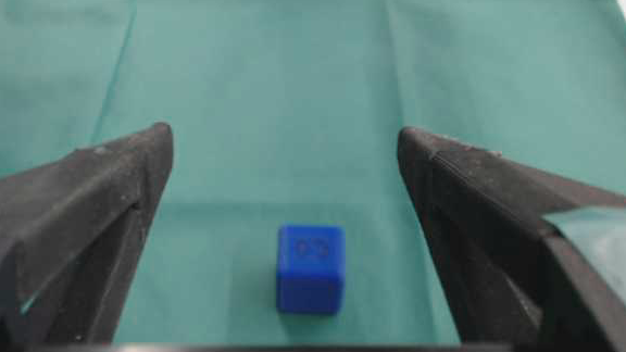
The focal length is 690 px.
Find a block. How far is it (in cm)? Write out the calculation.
Position in the image: (311, 268)
Endpoints: (310, 225), (310, 314)
Span in pixels = 314 - 225 = 89 px
Physical span ≈ 5.4 cm
Depth = focal length * physical span / span in pixels = 690 * 5.4 / 89 = 41.9 cm
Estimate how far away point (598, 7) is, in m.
0.667
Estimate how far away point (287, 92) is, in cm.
56.7
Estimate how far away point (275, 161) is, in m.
0.513
